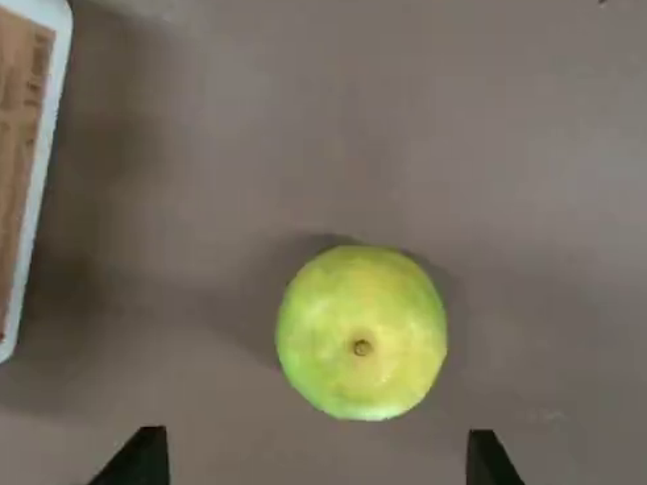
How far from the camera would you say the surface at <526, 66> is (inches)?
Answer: 10.1 inches
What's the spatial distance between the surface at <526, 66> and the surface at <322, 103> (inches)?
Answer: 4.1 inches
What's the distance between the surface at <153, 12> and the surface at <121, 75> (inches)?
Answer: 1.4 inches
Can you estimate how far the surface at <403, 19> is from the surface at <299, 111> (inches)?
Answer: 2.7 inches
